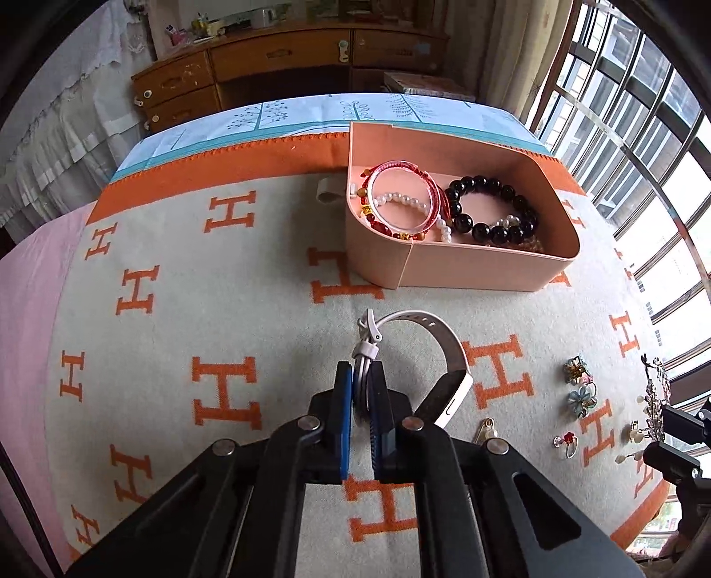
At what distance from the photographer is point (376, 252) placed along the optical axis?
5.91 inches

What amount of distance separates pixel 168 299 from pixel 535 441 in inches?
10.91

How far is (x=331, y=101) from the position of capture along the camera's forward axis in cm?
31.2

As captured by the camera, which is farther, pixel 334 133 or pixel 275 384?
pixel 334 133

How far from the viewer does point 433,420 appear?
0.370ft

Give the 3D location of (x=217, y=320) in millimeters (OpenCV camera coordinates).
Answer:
(-91, 13, 165)

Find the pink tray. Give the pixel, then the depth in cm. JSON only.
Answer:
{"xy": [471, 271], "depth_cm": 16.0}

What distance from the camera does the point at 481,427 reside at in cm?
13.9

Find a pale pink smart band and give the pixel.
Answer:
(437, 355)

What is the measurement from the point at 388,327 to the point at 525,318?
0.105 m

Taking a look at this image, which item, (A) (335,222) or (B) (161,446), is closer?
(B) (161,446)

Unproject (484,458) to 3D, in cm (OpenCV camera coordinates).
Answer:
(3.6, 4.3, 6.1)

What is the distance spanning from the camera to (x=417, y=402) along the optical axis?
0.147 meters

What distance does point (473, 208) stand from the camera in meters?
0.213

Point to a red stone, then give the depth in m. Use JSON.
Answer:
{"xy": [569, 438], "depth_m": 0.129}

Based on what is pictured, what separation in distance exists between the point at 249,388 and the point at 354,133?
208 millimetres

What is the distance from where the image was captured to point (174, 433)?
13.0cm

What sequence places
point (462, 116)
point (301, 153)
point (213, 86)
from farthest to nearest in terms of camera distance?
point (213, 86) → point (462, 116) → point (301, 153)

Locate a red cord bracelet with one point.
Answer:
(400, 204)

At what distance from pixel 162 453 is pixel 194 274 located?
0.432 ft

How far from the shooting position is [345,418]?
0.268 feet

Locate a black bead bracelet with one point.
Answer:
(489, 209)
